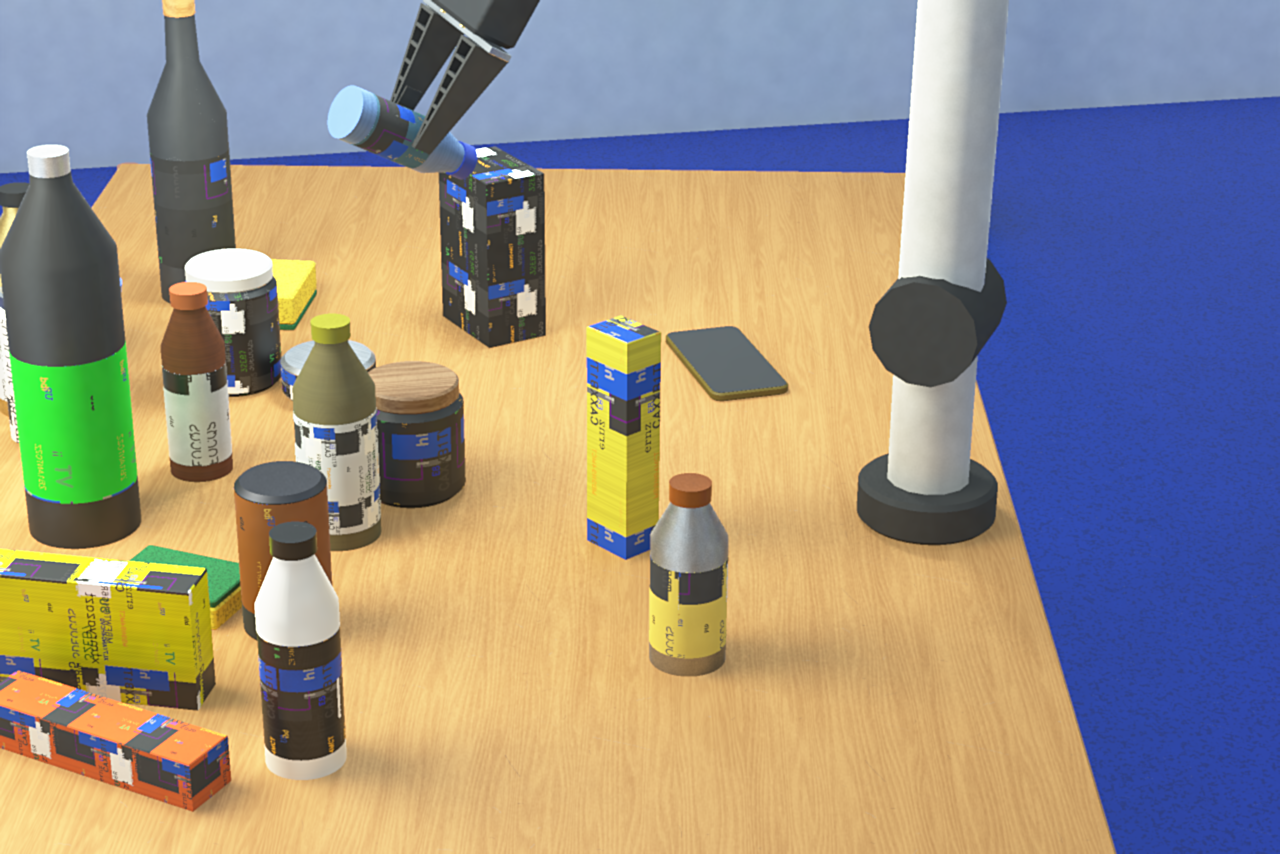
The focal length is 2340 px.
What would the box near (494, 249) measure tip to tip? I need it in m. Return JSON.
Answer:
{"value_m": 0.19}
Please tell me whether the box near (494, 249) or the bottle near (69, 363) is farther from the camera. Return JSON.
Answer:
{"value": "box"}
